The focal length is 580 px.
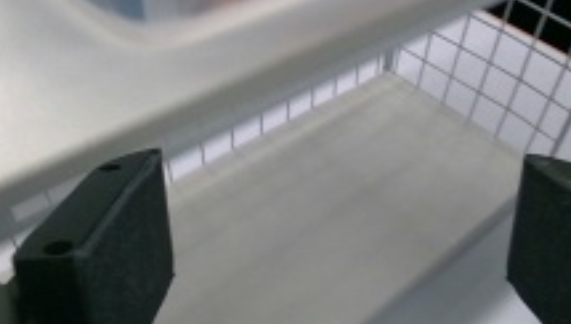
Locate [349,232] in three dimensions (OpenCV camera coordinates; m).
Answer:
(0.040, 0.044, 0.353)

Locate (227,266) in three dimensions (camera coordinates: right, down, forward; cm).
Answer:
(-3.3, 6.1, 32.9)

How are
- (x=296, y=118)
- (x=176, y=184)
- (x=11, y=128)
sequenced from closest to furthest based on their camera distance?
(x=11, y=128) → (x=176, y=184) → (x=296, y=118)

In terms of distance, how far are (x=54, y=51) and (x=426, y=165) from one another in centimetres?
30.0

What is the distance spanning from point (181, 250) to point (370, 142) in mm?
161

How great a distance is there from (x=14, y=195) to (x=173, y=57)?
0.052 metres

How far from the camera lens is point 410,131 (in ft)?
1.405

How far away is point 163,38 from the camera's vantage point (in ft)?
0.490

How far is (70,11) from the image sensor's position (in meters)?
0.160

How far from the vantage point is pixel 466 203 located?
14.79 inches

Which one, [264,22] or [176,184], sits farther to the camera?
[176,184]

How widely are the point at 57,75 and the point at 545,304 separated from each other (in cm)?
11.6

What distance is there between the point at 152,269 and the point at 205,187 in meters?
0.280

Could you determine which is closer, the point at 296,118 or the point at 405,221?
the point at 405,221

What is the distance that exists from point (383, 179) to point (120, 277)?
32.0cm

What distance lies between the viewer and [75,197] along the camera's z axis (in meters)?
0.089

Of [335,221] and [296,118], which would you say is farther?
[296,118]

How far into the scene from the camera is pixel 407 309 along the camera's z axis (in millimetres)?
331

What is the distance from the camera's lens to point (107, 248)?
0.263 feet

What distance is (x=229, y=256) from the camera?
1.101 ft

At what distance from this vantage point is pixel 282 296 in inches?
12.48

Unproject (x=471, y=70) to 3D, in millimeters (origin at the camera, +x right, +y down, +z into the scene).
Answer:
(160, -78, 498)

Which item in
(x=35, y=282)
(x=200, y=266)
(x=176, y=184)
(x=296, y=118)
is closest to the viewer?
(x=35, y=282)
